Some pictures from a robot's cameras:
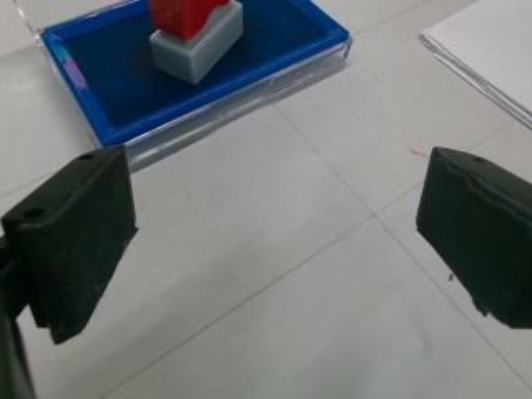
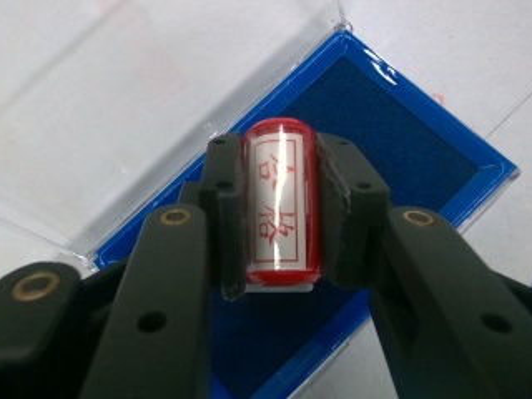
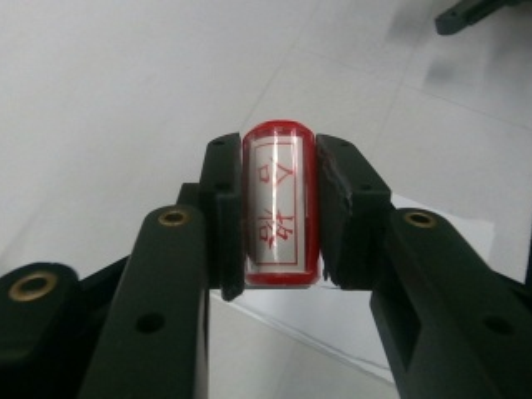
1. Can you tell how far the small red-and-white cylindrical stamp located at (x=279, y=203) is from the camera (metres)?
0.102 m
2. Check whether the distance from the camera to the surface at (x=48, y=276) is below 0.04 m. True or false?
false
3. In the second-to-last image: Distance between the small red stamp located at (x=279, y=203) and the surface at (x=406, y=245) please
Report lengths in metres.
0.038 m
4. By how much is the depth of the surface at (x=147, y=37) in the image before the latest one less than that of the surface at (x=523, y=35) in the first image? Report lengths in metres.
0.040 m
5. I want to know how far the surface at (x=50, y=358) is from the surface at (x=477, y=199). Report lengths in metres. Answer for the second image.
0.130 m
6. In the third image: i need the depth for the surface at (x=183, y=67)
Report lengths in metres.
0.281 m
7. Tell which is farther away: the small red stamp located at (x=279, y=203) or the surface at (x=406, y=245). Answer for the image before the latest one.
the small red stamp located at (x=279, y=203)
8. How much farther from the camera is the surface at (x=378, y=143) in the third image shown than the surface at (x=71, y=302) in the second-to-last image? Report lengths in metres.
0.196 m
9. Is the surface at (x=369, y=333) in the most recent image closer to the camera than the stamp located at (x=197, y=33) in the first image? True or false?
false
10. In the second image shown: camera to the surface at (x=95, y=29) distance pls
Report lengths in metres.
0.172 m
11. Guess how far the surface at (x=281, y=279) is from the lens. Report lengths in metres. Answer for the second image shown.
0.099 m
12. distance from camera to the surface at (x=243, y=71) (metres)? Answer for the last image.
0.281 m
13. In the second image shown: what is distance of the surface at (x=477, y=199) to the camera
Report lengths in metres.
0.126 m
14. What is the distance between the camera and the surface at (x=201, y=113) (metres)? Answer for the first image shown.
0.160 m
